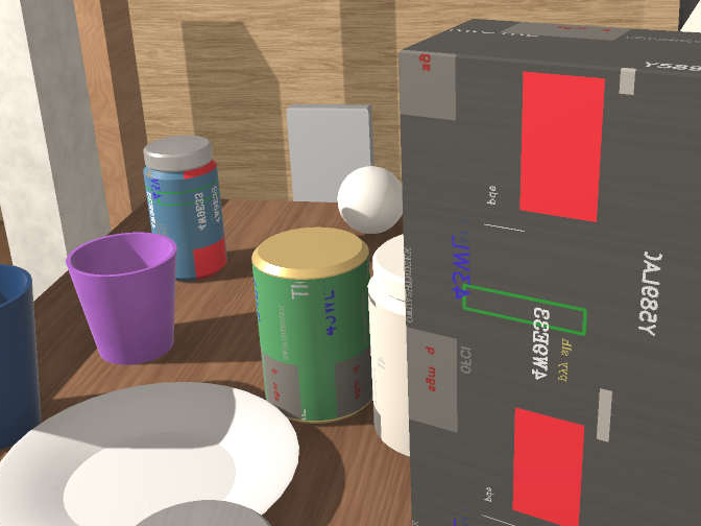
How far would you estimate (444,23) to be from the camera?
2872mm

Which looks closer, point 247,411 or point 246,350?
point 247,411

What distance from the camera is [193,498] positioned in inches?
22.08

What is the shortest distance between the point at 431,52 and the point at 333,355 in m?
0.330

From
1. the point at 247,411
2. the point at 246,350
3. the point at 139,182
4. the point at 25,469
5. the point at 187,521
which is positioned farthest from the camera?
the point at 139,182

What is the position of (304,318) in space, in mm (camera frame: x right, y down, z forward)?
(-28, 34, 595)

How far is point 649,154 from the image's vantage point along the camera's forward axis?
279 mm

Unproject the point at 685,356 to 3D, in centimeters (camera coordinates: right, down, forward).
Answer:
(10.2, 2.8, 29.7)

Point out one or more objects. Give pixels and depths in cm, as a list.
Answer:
- plate (145, 457): 60.0 cm
- cup (129, 299): 68.3 cm
- can (314, 323): 59.6 cm

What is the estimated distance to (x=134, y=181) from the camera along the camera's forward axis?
2.177 m

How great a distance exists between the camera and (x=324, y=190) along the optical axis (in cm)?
208.7

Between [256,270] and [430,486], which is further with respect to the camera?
[256,270]

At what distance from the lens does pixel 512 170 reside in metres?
0.304

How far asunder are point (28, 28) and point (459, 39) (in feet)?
6.554

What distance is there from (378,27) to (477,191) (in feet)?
8.824

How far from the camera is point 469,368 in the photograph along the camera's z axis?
342 millimetres

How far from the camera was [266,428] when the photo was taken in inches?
23.77
